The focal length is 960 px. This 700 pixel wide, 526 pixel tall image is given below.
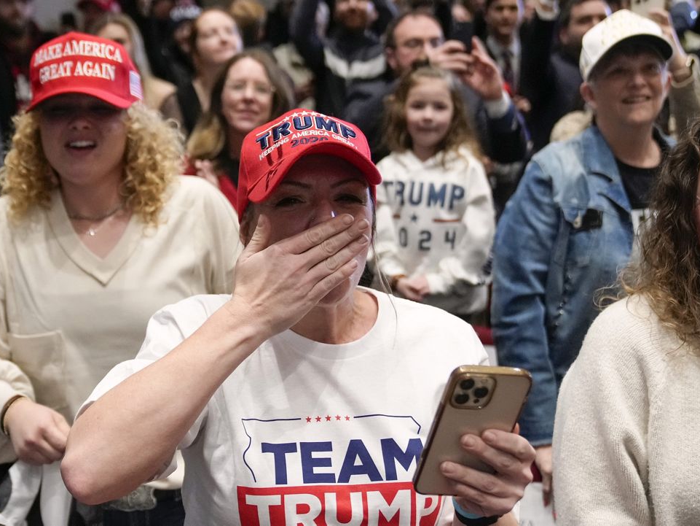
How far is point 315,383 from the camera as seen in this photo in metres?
1.69

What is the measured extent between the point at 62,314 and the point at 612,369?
4.58ft

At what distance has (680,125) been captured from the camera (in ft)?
11.2

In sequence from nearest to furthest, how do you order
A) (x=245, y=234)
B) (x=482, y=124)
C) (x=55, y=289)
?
1. (x=245, y=234)
2. (x=55, y=289)
3. (x=482, y=124)

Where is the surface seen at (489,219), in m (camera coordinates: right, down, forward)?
(0.58, -0.18, 3.97)

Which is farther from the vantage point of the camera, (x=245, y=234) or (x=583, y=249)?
(x=583, y=249)

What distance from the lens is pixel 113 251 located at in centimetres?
252

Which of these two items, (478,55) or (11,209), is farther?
(478,55)

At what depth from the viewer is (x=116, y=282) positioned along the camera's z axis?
249cm

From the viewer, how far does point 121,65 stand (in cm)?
264

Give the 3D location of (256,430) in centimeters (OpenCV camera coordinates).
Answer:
(-16, 28, 164)

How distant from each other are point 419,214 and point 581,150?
121cm

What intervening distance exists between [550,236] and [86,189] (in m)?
1.31

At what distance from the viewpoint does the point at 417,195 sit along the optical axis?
3.99m

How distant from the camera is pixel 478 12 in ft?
19.4

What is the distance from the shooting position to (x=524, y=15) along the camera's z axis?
589 cm

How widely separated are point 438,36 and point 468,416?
3.71m

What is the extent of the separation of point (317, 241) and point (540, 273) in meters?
1.32

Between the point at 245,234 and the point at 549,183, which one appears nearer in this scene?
the point at 245,234

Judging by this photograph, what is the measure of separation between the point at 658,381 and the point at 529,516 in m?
0.83

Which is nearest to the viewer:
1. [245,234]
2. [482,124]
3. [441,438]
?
[441,438]

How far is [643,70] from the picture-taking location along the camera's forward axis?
112 inches

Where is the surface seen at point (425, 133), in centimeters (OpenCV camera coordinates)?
(32, -56, 410)
